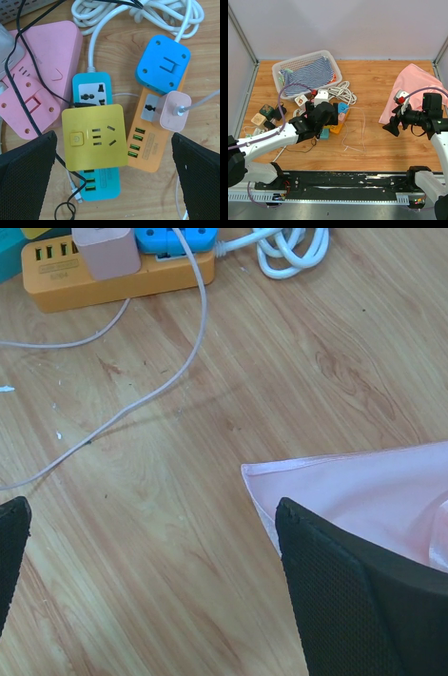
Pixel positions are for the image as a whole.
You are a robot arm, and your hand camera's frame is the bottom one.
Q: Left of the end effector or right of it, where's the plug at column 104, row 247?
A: left
